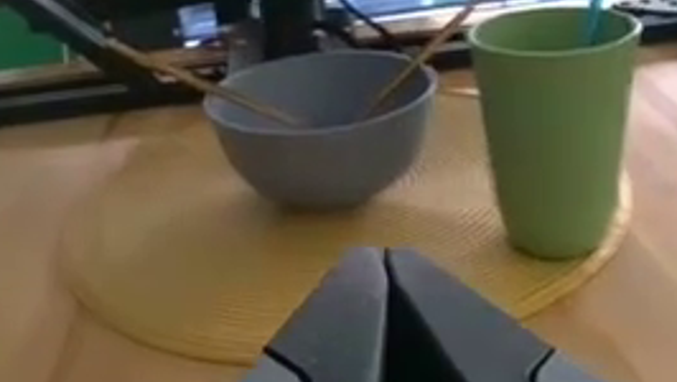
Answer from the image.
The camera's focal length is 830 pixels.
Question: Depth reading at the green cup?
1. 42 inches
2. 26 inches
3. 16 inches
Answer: 3

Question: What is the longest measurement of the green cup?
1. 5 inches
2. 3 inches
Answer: 1

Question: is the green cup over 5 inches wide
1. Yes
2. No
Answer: 2

